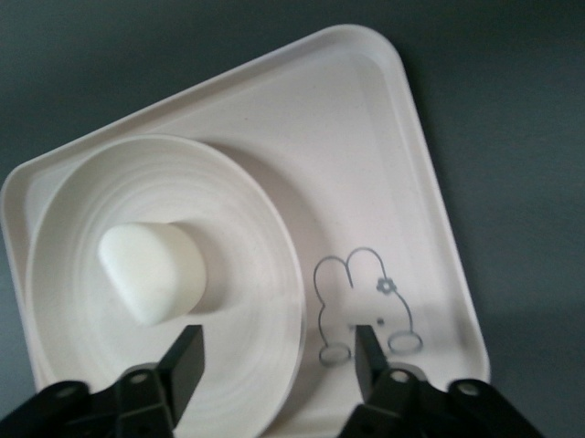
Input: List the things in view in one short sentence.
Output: A smooth white rounded object sits on a round white plate, which is on a pale tray with a cartoon drawing, with black gripper jaws at the bottom edge.
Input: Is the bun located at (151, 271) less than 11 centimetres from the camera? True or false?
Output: false
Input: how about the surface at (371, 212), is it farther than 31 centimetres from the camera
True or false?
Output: false
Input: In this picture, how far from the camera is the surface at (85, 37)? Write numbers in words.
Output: twenty-five centimetres
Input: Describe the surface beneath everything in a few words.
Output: A plain dark grey-green surface
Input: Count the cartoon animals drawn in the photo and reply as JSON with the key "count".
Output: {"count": 1}
